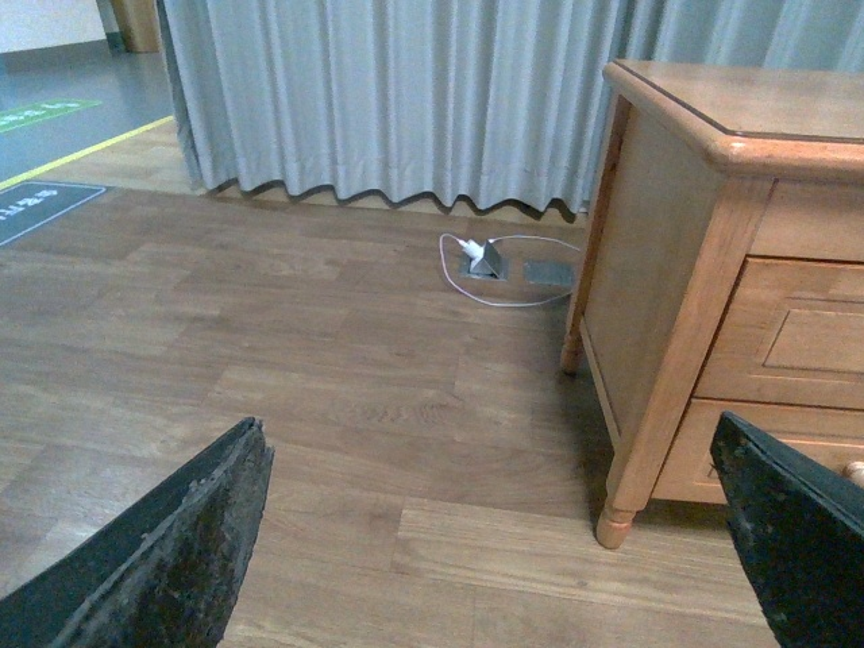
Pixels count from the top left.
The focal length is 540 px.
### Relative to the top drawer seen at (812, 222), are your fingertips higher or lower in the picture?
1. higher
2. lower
2

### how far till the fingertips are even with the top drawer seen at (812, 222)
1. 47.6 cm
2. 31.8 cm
2

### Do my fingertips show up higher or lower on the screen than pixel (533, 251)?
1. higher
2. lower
2

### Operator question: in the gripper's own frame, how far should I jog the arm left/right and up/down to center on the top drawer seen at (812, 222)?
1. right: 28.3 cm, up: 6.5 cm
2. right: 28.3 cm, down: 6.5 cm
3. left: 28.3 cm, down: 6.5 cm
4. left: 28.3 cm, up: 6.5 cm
2

